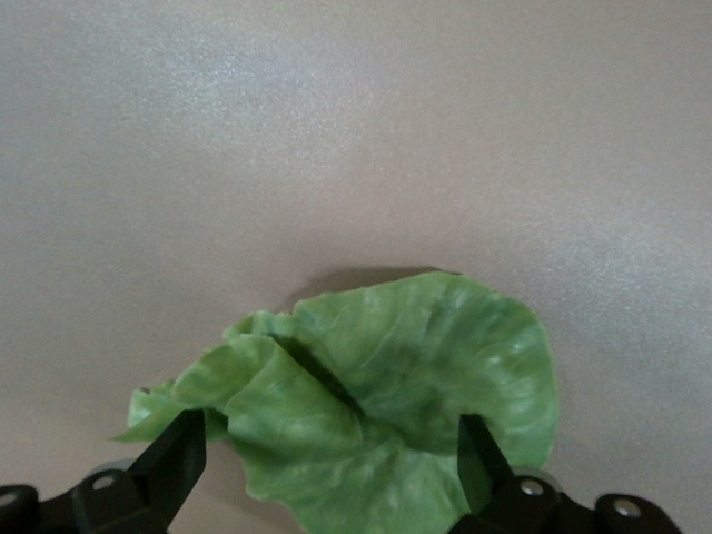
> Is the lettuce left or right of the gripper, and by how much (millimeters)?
3 millimeters right
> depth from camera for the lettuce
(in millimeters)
145 millimeters
